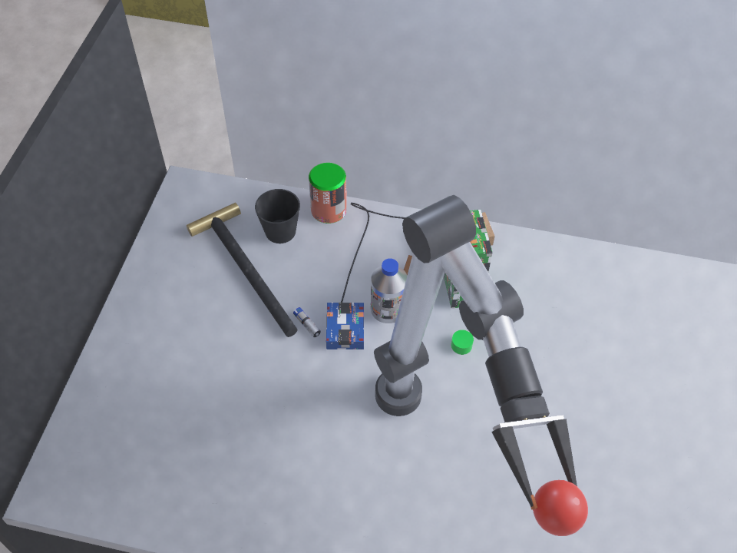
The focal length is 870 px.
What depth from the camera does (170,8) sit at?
3.445 meters

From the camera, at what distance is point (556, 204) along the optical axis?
2.213 meters

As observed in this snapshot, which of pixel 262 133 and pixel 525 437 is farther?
pixel 262 133

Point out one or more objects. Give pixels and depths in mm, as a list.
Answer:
- cup (278, 211): 1773 mm
- battery (306, 322): 1630 mm

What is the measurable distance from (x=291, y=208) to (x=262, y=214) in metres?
0.058

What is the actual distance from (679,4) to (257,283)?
0.975 meters

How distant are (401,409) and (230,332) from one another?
0.360 meters

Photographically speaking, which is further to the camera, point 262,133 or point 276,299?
point 262,133

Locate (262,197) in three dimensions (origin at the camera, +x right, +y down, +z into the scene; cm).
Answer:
(-20.9, -15.6, 172.9)

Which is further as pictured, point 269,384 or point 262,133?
point 262,133

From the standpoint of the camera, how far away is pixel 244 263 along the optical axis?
1697 millimetres

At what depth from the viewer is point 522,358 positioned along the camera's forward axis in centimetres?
120.2

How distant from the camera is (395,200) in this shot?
91.98 inches

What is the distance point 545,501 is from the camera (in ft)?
3.691

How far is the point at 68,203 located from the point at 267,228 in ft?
1.262

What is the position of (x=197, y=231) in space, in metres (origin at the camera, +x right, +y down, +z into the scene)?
(-0.343, -0.090, 1.754)

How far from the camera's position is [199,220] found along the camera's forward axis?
175.8 cm

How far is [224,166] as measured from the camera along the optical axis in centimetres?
305.7
